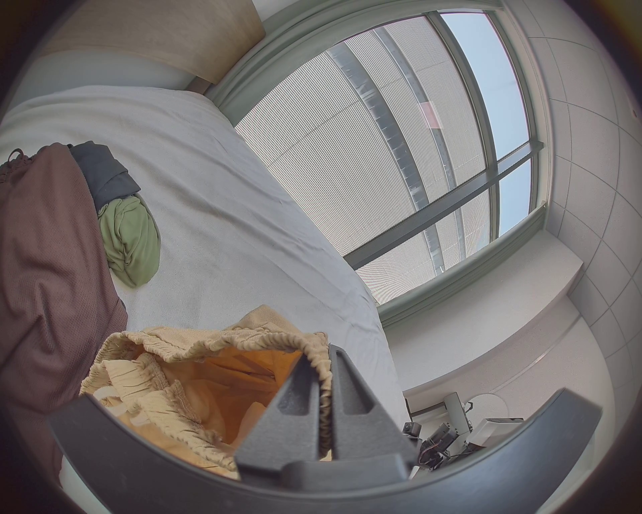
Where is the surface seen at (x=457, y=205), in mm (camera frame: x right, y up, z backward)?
(1150, 437, -1192)

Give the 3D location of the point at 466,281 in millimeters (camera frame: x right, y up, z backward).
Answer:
(1682, -277, -1625)

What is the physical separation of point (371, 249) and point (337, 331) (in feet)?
3.23

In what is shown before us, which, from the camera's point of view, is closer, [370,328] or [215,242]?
[215,242]

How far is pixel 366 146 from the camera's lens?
102.8cm

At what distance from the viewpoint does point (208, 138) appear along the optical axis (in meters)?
0.49

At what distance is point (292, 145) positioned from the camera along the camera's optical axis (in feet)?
3.22

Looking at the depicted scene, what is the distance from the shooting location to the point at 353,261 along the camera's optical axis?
1.51 m

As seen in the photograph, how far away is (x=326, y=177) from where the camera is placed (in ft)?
3.74

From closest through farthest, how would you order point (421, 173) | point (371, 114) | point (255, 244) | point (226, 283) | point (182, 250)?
point (182, 250), point (226, 283), point (255, 244), point (371, 114), point (421, 173)

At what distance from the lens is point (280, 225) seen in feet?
2.23

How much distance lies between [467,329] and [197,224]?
2.34m

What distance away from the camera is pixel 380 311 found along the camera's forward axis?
181.7 cm

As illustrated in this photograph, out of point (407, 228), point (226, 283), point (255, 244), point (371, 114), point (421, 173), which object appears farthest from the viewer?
point (407, 228)

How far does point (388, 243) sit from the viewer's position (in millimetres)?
1391

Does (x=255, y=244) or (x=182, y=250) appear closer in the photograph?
(x=182, y=250)

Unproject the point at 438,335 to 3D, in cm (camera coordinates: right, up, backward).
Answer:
(131.6, -87.3, -160.1)

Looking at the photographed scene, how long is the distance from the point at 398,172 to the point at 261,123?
1.01 metres

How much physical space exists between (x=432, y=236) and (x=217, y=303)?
5.508ft

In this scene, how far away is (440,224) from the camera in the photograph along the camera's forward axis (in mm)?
1346

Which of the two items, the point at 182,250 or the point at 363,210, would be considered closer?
the point at 182,250

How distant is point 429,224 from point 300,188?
1084 millimetres

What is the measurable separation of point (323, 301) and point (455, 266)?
5.599 ft
